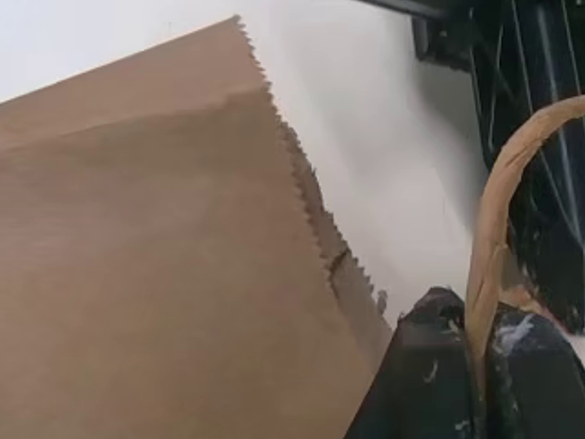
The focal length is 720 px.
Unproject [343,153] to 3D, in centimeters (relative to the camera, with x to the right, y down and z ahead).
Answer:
(1.5, -1.9, 21.0)

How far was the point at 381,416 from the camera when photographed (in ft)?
0.229

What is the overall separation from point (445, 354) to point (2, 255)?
7.7 centimetres

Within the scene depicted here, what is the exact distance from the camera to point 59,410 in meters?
0.107

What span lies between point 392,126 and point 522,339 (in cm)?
14.0

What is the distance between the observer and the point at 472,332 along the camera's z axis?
3.16 inches

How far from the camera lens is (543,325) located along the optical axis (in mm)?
76

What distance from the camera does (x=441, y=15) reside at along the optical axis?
158 millimetres

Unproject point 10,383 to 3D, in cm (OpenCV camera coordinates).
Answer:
(-4.1, 2.4, 11.1)

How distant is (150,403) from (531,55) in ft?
0.324

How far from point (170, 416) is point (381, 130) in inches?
4.94

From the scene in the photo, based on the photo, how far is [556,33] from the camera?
0.463 feet

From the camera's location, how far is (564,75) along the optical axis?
13.9 centimetres

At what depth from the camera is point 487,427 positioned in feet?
0.232

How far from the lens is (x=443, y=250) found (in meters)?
0.183

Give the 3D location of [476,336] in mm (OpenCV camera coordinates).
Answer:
(21, 13, 79)
